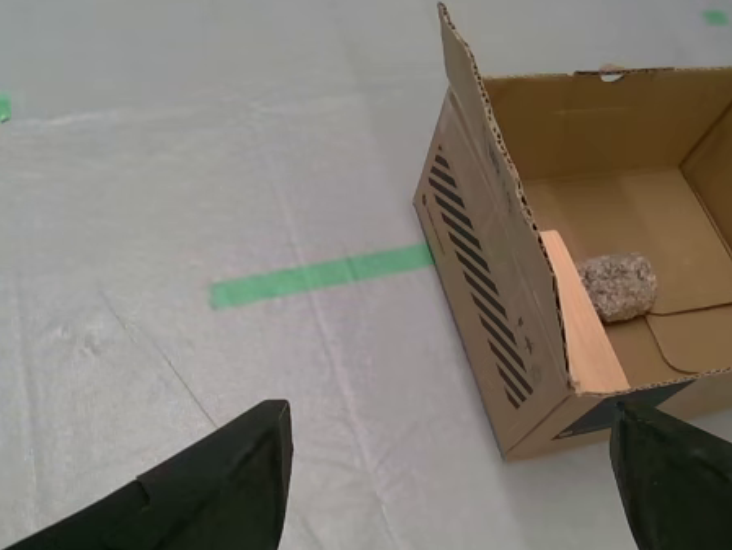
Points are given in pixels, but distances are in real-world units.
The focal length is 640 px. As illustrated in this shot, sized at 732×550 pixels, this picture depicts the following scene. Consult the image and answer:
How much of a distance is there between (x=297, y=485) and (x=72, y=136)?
28.8 cm

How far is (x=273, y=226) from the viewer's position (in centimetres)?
44.2

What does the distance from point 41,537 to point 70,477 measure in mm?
307

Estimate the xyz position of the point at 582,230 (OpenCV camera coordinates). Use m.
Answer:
(0.160, -0.032, 0.471)

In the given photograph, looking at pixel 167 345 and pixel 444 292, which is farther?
pixel 444 292

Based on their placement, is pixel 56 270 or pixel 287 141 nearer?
pixel 56 270

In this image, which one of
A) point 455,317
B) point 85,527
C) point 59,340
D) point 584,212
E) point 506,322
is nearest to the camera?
point 85,527

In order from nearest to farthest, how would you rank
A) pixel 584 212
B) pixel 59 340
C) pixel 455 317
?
pixel 59 340 < pixel 455 317 < pixel 584 212

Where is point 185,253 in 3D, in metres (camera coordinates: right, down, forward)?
(-0.116, -0.013, 0.420)

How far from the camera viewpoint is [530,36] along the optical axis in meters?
0.594

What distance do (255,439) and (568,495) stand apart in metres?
0.331

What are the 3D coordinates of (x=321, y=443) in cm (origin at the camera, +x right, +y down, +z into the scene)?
(-2.5, 9.7, 36.5)

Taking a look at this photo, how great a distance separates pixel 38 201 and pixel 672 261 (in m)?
0.441

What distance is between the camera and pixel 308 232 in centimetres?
44.3

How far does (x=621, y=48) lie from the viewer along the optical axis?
1.985 ft

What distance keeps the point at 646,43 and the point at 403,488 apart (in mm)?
493

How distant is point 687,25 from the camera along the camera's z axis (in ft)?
2.102

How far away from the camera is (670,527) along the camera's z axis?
8.2 centimetres

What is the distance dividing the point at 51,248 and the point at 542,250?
30.3 cm

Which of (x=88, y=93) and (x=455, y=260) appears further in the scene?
(x=88, y=93)

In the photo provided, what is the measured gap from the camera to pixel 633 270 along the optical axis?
1.378ft

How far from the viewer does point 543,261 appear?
0.266 meters

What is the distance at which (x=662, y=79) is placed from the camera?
0.420 m
